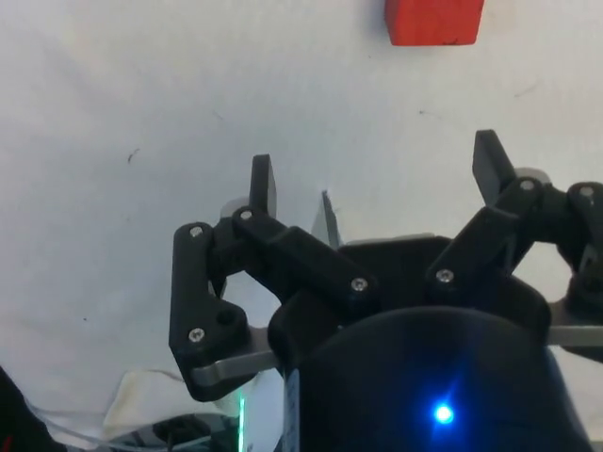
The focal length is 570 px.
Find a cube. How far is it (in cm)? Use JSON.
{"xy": [434, 21], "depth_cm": 33.4}
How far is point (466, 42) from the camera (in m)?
0.344
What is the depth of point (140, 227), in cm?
50.3
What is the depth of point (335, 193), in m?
0.477
